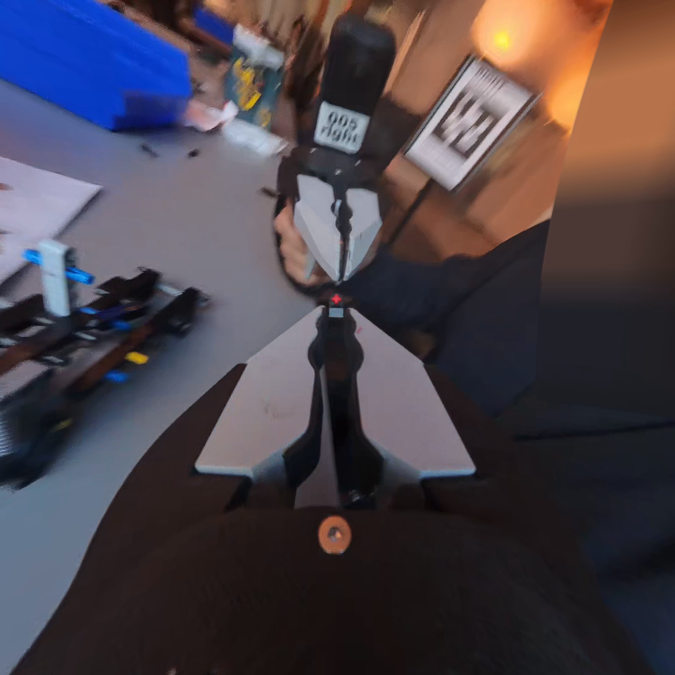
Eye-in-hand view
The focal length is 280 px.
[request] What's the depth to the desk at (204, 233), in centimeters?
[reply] ~32 centimeters.
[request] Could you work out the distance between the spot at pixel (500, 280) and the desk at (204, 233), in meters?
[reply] ~0.34 meters.
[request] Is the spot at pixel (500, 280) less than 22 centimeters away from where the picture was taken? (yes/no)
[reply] No.
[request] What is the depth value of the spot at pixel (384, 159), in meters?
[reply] ~1.10 meters.
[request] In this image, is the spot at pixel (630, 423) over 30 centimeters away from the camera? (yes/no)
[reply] No.
